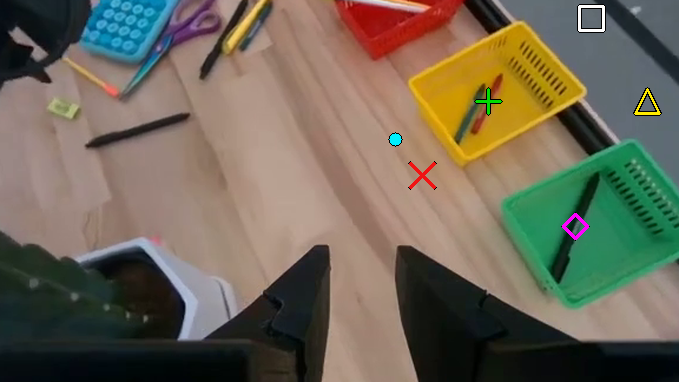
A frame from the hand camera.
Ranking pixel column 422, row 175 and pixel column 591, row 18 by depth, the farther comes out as pixel column 591, row 18.
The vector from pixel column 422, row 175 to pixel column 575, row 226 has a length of 0.168 m.
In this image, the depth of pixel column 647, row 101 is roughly 1.306 m.
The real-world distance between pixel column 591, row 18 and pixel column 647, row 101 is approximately 0.380 m.
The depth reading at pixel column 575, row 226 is 0.406 m.
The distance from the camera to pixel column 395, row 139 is 0.465 m.
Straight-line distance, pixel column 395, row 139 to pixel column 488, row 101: 0.120 m.
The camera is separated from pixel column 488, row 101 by 0.463 m.
